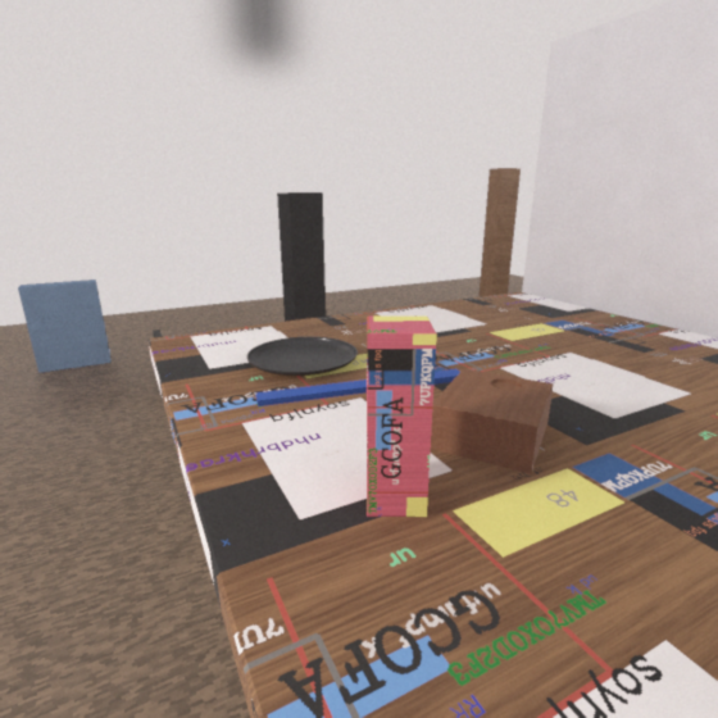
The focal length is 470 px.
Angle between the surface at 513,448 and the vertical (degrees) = 0
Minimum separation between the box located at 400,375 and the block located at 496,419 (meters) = 0.050
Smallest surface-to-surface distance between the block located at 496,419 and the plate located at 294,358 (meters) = 0.146
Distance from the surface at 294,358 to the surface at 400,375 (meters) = 0.336
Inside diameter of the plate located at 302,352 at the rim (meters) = 0.132
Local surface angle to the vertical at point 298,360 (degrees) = 90
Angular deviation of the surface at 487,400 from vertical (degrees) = 90
